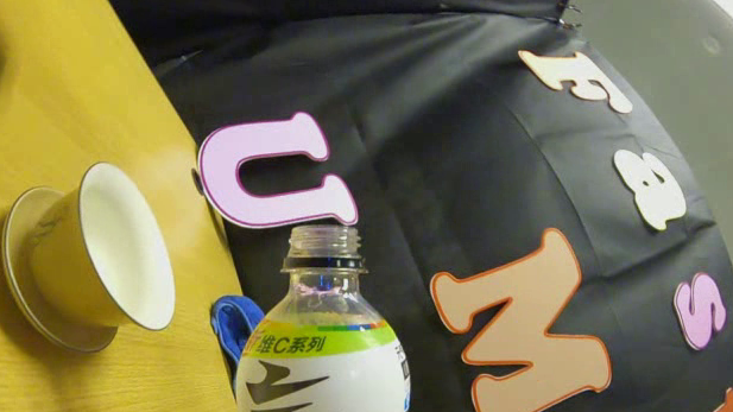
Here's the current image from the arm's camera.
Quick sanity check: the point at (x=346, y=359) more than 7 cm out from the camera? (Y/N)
Y
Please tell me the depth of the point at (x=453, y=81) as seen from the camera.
92.9 cm
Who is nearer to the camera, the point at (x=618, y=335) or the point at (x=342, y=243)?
The point at (x=342, y=243)
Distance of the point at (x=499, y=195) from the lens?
78.4 cm
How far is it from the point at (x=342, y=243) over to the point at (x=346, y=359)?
4.1 cm
